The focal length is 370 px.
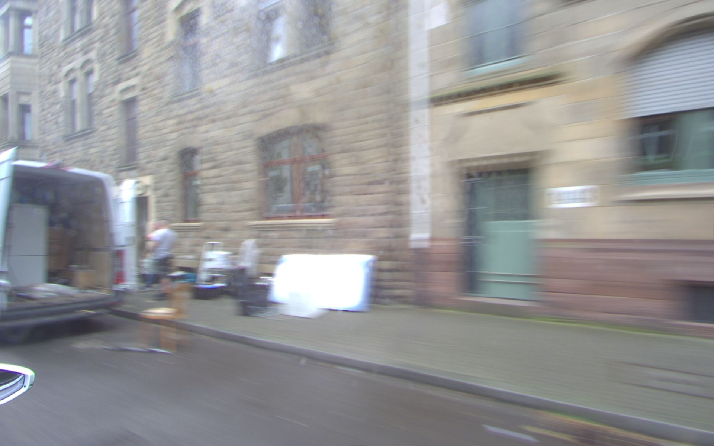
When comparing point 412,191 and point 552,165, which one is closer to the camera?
point 552,165

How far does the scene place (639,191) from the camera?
16.6ft

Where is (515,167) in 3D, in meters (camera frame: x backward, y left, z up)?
(-5.92, -2.57, 0.97)

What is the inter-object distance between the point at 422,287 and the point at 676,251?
3513 mm

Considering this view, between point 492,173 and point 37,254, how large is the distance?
8.17 meters

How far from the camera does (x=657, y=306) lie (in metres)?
4.81

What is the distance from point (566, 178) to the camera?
214 inches

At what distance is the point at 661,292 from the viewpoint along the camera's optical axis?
4.78m

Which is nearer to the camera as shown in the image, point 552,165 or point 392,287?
point 552,165

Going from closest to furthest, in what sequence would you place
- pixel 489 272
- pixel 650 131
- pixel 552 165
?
pixel 552 165 → pixel 489 272 → pixel 650 131

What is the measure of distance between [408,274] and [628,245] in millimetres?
3291

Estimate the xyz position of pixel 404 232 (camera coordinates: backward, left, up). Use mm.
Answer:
(-6755, -859, -51)

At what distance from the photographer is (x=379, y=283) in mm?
6752

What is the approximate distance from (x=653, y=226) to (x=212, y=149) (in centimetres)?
914

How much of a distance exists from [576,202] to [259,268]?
6.41 metres

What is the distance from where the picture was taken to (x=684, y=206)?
4716mm

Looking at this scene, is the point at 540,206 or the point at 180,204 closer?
the point at 540,206

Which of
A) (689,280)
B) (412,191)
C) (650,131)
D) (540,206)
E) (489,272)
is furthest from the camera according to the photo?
(650,131)

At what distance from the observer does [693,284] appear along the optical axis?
15.3ft

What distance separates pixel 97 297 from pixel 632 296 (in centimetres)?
799

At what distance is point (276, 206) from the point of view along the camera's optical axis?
1028cm

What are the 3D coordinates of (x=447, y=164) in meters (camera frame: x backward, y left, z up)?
(-6.40, -1.58, 1.11)

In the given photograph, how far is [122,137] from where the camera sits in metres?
11.9
